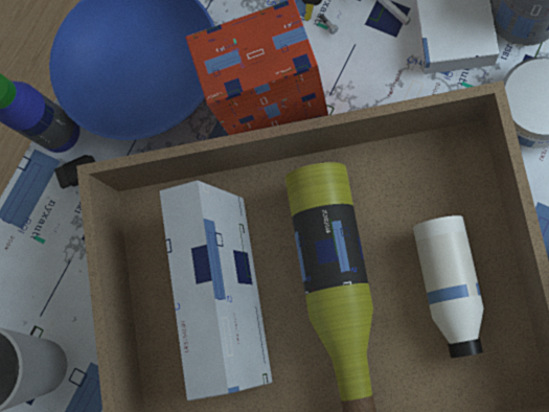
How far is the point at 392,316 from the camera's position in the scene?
24.27 inches

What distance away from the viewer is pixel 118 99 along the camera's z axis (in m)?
0.708

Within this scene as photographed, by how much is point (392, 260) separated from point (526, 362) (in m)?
0.157

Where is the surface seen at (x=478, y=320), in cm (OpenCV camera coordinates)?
(18.3, 10.3, 56.8)

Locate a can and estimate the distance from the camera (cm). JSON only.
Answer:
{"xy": [545, 100], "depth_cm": 60.4}

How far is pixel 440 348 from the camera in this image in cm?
60.3

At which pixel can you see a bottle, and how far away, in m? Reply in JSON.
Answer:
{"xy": [451, 282], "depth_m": 0.568}

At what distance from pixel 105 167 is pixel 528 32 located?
42.8cm

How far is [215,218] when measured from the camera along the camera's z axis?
0.587 meters

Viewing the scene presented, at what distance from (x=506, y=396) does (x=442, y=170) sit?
225 millimetres

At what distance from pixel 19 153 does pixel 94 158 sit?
0.844m

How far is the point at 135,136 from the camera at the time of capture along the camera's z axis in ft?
2.171

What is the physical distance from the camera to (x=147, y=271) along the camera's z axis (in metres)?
0.664

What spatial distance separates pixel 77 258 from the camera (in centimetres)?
68.2

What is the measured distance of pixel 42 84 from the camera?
58.63 inches

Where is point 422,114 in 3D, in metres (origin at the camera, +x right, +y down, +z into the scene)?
(0.139, -0.086, 0.600)

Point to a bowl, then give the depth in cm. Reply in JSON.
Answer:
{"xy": [129, 59], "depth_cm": 71.6}
